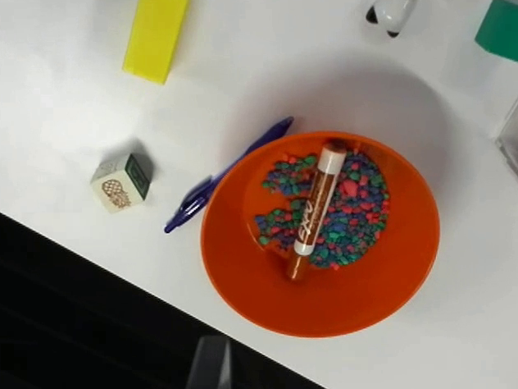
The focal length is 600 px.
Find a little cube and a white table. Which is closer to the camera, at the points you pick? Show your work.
Little cube: pixel (122, 183), depth ≈ 44.9 cm
White table: pixel (505, 329), depth ≈ 57.6 cm
Comparison: 44.9 < 57.6
Closer to the camera: little cube
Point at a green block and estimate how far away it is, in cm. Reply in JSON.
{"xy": [511, 29], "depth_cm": 39.2}
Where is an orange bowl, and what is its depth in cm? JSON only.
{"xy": [317, 309], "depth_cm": 50.5}
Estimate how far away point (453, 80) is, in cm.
43.8
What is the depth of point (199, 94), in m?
0.442
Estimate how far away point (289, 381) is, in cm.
164.1
